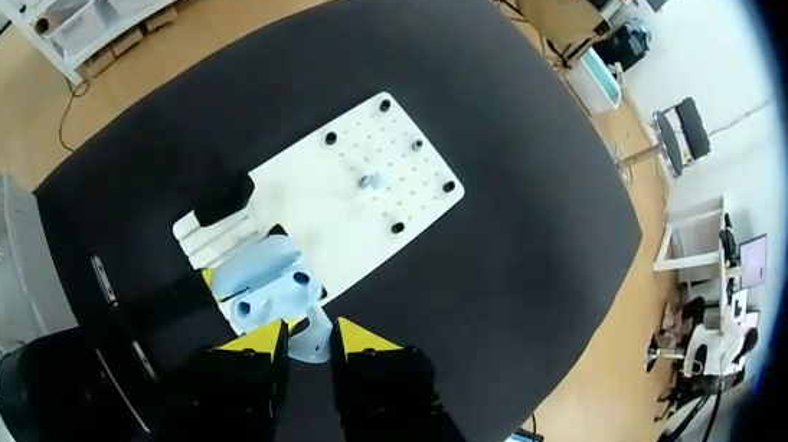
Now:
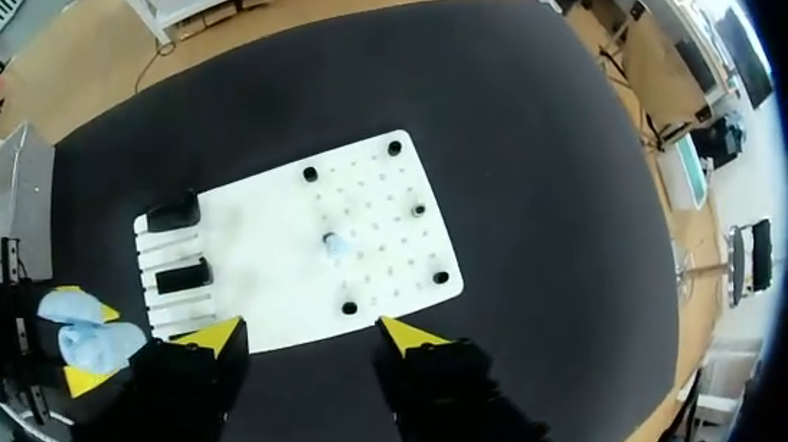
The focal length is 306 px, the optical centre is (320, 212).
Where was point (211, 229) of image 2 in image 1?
[258, 208]
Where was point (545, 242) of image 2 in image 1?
[505, 148]
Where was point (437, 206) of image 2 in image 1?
[427, 139]
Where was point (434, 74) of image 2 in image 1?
[389, 47]
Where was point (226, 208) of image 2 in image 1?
[267, 185]
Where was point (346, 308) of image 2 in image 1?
[395, 228]
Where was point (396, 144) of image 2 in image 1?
[386, 102]
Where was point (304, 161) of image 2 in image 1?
[319, 131]
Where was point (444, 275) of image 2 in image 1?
[451, 184]
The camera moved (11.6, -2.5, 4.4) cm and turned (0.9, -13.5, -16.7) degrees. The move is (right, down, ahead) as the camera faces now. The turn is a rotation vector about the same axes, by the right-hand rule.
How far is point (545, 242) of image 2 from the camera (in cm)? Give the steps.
Same point in image 1: (505, 148)
Lens distortion: too large to triangulate
Depth ≈ 23.7 cm
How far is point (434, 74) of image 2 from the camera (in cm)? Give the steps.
Same point in image 1: (389, 47)
Lens distortion: too large to triangulate
Depth ≈ 29.0 cm
